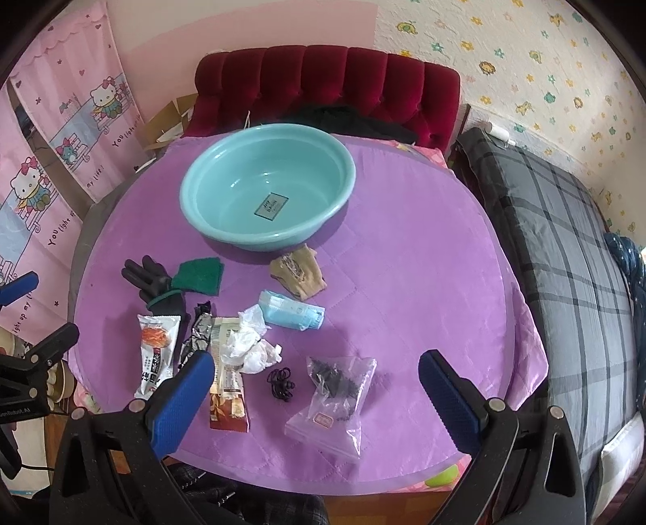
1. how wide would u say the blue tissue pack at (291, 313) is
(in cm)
Roughly 3.7 cm
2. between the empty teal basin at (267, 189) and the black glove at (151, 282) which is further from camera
The empty teal basin
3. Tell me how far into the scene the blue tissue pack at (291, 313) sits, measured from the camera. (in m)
Roughly 0.311 m
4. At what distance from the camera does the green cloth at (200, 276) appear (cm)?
Roughly 35.2 cm
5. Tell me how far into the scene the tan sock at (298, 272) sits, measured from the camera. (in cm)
Roughly 33.1 cm
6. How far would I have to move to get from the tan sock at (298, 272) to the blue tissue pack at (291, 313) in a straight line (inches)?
Roughly 2.2 in
